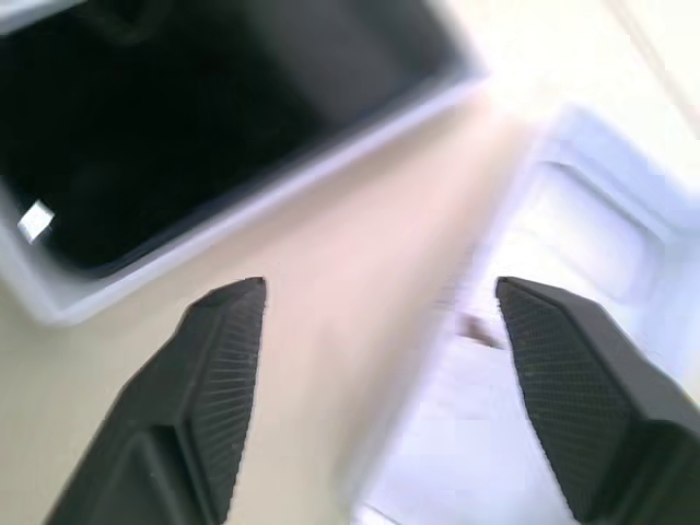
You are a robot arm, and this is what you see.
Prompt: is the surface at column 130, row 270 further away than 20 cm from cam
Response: No.

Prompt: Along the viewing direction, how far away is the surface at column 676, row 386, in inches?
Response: 2.4 in.

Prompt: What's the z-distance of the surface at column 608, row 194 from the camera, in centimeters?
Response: 18.1 cm.

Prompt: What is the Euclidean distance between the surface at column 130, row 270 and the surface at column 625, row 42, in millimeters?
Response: 238 mm.

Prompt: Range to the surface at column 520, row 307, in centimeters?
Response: 9.0 cm.

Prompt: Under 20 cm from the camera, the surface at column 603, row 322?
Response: Yes.

